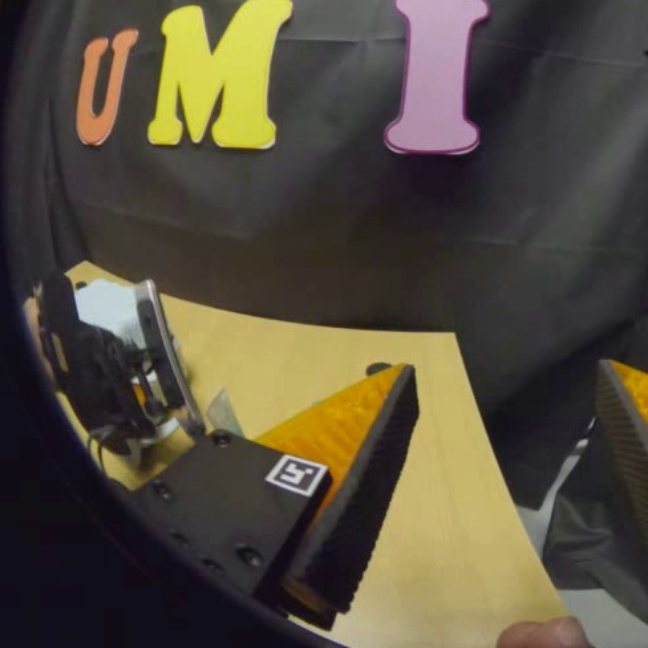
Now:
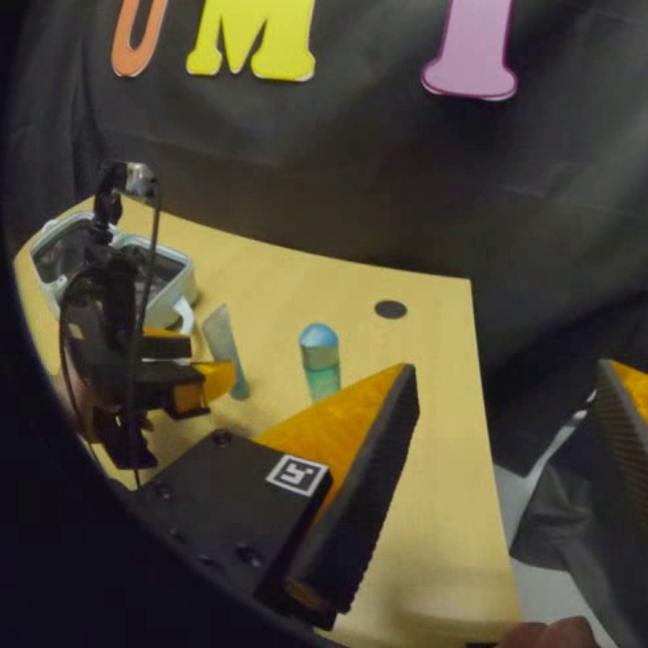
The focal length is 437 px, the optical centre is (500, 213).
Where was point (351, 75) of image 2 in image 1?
[312, 139]
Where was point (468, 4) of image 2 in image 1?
[424, 59]
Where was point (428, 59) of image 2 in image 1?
[389, 118]
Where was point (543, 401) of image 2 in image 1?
[545, 433]
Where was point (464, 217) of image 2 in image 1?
[442, 271]
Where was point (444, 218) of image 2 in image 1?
[423, 274]
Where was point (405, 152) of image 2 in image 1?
[376, 211]
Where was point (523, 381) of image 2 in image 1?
[523, 423]
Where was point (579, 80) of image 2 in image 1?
[540, 124]
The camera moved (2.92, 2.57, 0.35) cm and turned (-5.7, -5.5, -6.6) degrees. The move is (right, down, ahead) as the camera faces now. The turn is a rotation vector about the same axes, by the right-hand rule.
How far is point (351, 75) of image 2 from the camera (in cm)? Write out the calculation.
Match in image 1: (312, 139)
Lens distortion: too large to triangulate
Depth ~ 72.6 cm
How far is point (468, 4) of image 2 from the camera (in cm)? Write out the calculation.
Match in image 1: (424, 59)
Lens distortion: too large to triangulate
Depth ~ 68.1 cm
